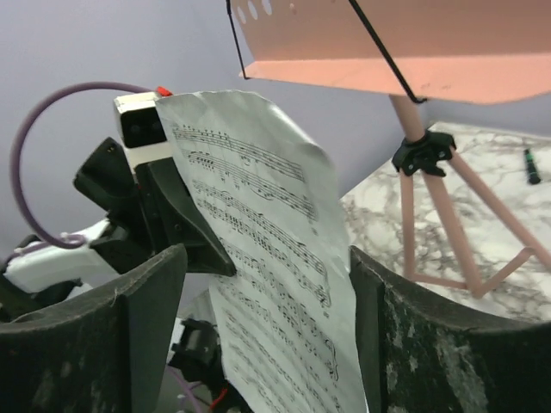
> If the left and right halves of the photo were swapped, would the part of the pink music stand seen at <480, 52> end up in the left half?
Yes
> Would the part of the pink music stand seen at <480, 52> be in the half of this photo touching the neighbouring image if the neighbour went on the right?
Yes
